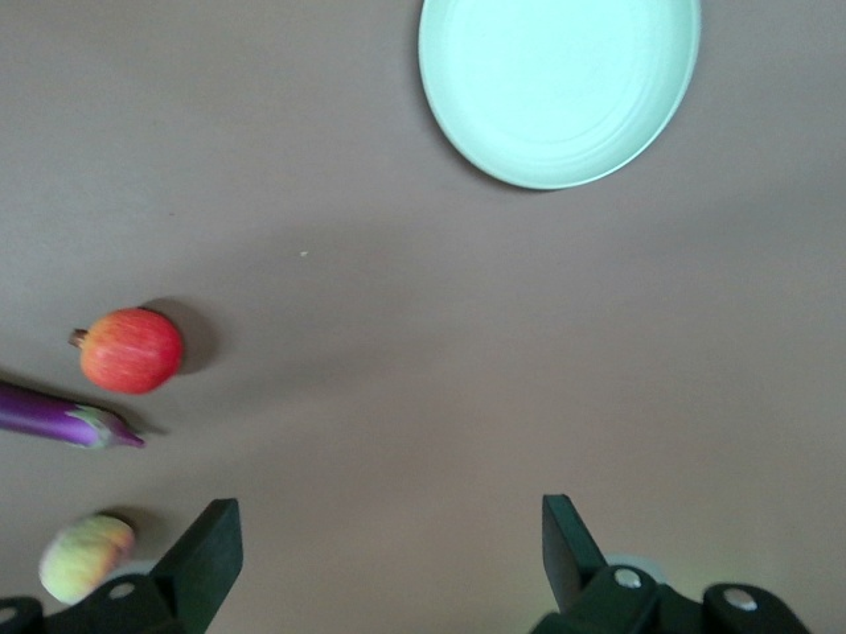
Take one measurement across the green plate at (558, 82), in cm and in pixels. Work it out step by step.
Real size ≈ 21.3 cm
Opposite edges: (426, 95), (684, 95)
Size in pixels = 684 - 426 = 258 px
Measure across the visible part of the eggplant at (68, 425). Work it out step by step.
Real size ≈ 3.7 cm
Opposite edges: (64, 441), (75, 402)
Size in pixels = √((75 - 64)² + (441 - 402)²) = 41 px
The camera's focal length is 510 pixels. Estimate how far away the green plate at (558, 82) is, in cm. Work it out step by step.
Distance = focal length · real size / size in pixels = 510 · 21.3 / 258 = 42.1 cm
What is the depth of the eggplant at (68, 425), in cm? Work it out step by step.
Distance = focal length · real size / size in pixels = 510 · 3.7 / 41 = 46.0 cm
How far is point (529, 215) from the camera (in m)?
0.471
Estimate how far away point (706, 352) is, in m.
0.519
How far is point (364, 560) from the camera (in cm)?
57.4
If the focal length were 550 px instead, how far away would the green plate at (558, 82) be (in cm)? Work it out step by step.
Distance = focal length · real size / size in pixels = 550 · 21.3 / 258 = 45.4 cm
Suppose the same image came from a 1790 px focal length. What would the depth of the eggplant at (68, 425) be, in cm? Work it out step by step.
Distance = focal length · real size / size in pixels = 1790 · 3.7 / 41 = 161.5 cm
